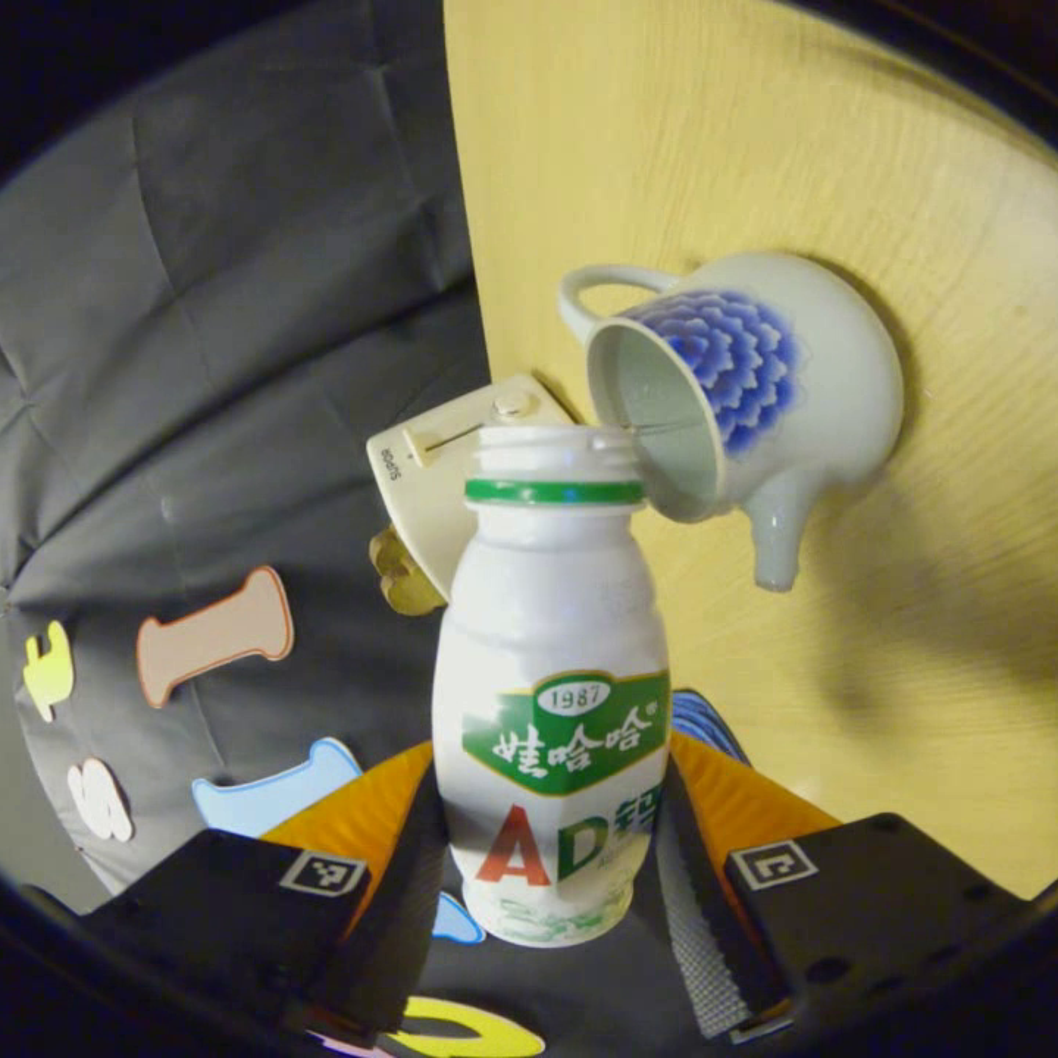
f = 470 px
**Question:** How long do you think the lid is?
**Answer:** About 1.2in.

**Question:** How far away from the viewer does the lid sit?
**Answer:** About 3.2in.

